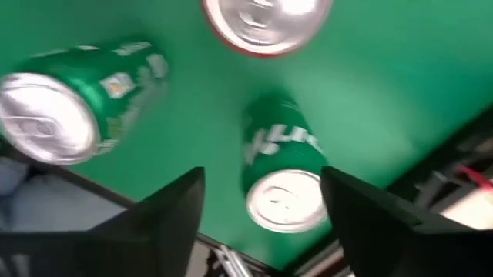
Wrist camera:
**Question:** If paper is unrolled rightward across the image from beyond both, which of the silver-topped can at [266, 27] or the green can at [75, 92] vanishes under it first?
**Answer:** the green can

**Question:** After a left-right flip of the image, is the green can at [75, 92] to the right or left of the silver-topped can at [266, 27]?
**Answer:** right

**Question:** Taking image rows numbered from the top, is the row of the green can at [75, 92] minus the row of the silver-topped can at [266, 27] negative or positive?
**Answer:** positive

